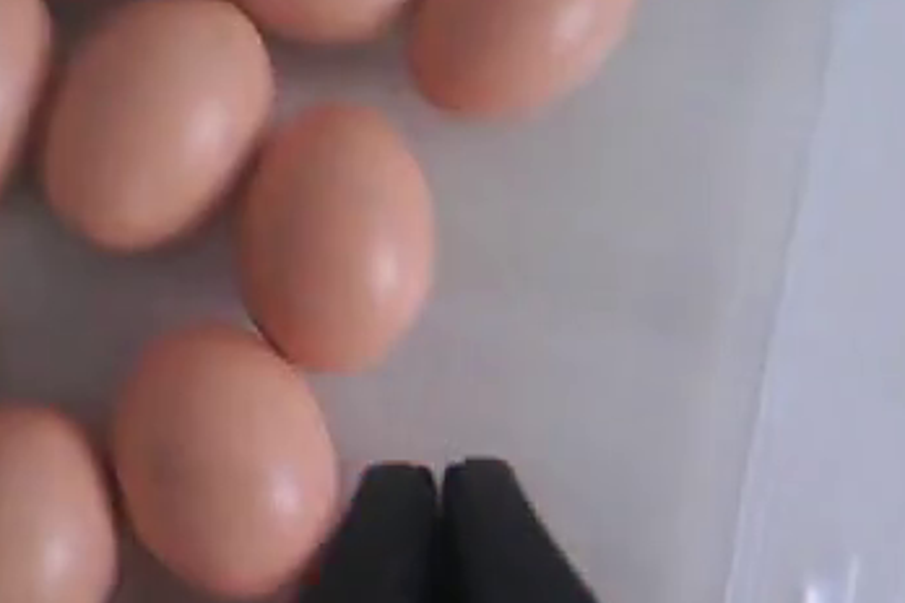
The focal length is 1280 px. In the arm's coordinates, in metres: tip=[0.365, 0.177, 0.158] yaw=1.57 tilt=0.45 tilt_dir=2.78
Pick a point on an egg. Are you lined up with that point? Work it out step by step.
Egg: pixel (222, 461)
Going straight down, the gripper lands at: (301, 416)
Error right in the picture ≈ -0.015 m
Error up in the picture ≈ -0.008 m
Picture right, in the arm's axes = (cos(yaw), sin(yaw)) = (cos(1.57), sin(1.57)) = (0.001, 1.000)
Picture up, in the arm's axes = (-sin(yaw), cos(yaw)) = (-1.000, 0.001)
Move = error right · picture right + error up · picture up = -0.015 · (0.001, 1.000) + (-0.008) · (-1.000, 0.001) = (0.008, -0.015) m
Goal = tip + move = (0.365, 0.177) + (0.008, -0.015) = (0.373, 0.162) m
Distance to move = √(0.008² + (-0.015)²) = 0.017 m
Lined up (within 0.02 m)? 0.017 < 0.02, so yes
